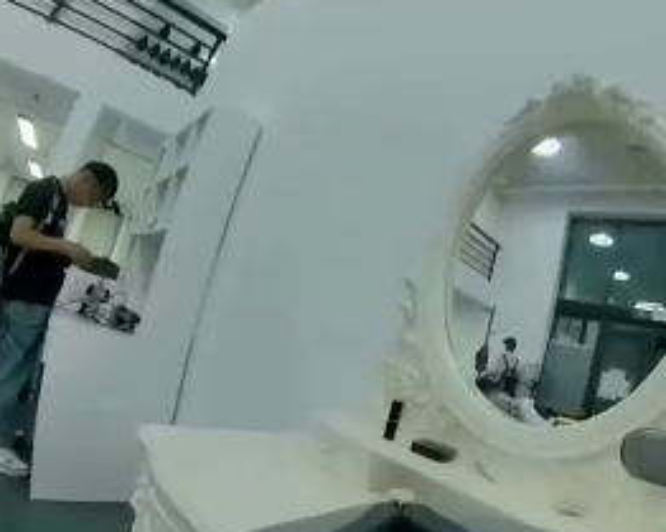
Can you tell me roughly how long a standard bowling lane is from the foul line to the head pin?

A standard bowling lane is about 60 feet, or 18.3 metres, from the foul line to the head pin.

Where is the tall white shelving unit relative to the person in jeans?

The shelving unit is to the right of the person in jeans.

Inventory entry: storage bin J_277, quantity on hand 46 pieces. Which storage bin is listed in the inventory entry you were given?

J_277

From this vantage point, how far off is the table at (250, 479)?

Looks like 52.9 cm.

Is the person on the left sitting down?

No, the person on the left is standing.

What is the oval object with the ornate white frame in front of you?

A mirror

